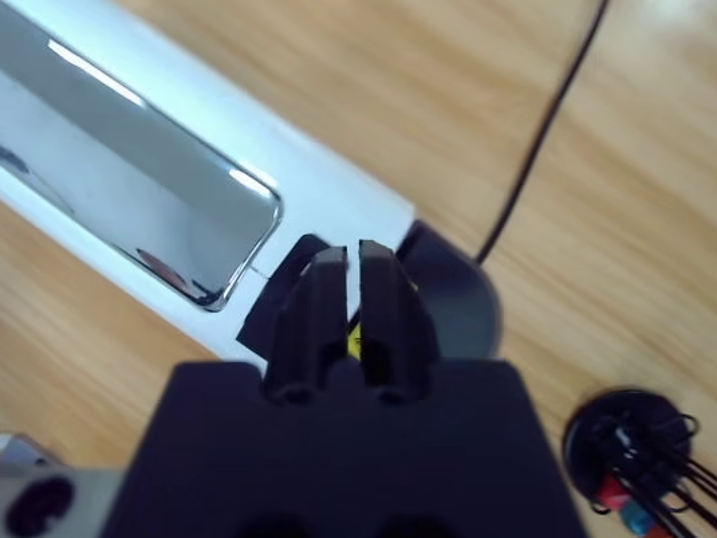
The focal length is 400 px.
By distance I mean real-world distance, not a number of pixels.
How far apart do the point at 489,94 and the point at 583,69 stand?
80 mm

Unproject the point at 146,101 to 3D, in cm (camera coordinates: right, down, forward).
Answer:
(-7.6, -6.0, 14.0)

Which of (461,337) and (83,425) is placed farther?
(83,425)

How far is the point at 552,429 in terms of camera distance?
1.204 ft

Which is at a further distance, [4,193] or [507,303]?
[507,303]

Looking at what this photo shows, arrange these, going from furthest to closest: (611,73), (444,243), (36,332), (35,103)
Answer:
(36,332) → (611,73) → (444,243) → (35,103)

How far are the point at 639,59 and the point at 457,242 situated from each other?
213 millimetres

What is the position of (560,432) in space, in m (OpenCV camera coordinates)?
(0.183, 0.148, 0.367)

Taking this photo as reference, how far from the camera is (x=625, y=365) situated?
0.361 m

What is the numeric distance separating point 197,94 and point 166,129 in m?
0.019

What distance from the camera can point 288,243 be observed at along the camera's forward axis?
139 millimetres

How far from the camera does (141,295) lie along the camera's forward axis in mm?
151

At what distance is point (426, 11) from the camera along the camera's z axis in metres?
0.341

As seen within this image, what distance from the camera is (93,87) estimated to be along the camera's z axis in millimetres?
139

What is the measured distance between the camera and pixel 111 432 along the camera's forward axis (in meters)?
0.378

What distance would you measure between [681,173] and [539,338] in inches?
7.23

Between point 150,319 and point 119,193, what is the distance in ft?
0.876

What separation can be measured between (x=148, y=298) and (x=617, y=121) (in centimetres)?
38.2

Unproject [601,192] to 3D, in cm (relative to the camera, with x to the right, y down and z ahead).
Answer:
(20.8, -6.6, 34.9)

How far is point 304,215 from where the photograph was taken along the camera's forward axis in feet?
0.463

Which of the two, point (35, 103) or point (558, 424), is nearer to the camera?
point (35, 103)

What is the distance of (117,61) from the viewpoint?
0.468 ft

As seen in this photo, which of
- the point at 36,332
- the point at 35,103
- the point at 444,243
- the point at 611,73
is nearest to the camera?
the point at 35,103
